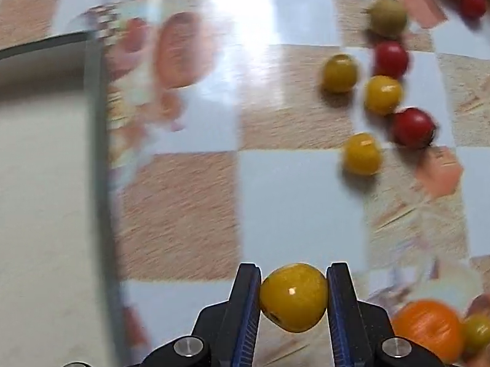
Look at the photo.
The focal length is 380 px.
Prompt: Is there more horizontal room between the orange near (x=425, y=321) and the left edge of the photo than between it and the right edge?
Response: yes

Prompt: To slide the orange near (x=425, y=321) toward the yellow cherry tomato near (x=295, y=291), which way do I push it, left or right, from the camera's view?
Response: left

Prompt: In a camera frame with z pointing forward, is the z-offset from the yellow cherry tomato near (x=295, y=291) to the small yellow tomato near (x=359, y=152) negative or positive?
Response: positive

